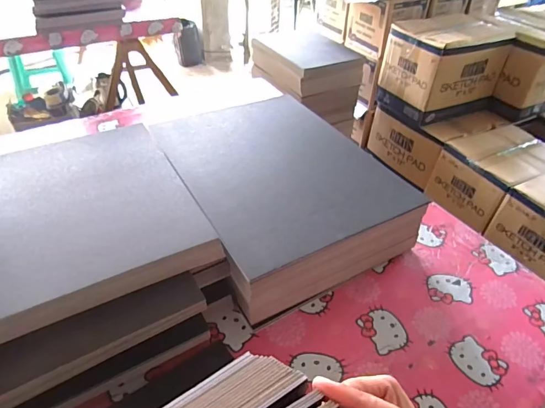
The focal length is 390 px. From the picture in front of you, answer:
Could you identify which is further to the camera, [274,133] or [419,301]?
[274,133]

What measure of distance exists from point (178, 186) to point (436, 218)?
1.898 ft

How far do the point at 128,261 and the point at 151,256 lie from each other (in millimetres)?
30

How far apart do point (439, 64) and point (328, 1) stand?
0.911 metres

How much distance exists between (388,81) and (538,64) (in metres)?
0.638

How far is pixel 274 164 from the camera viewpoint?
2.685ft

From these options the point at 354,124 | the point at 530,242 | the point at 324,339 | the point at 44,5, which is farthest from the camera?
the point at 354,124

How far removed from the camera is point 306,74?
72.69 inches

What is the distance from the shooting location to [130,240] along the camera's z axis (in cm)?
57.3

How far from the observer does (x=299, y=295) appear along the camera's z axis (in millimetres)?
685

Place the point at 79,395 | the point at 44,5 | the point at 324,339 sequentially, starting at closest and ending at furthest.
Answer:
the point at 79,395, the point at 324,339, the point at 44,5

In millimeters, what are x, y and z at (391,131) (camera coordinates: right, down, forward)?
(613, -372, 2010)

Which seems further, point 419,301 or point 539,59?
point 539,59

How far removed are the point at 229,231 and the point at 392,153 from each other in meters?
1.605

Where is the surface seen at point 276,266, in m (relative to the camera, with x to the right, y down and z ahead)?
(0.006, 0.096, 0.605)

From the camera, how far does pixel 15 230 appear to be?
579 mm

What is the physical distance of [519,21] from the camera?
6.831 feet

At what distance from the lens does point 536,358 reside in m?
0.643

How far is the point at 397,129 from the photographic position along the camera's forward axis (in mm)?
1973

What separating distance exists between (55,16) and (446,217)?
1.798 meters

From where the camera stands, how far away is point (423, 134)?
182.0cm

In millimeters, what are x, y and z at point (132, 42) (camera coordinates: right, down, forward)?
(-731, -844, 2049)

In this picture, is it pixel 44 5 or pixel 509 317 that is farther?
pixel 44 5
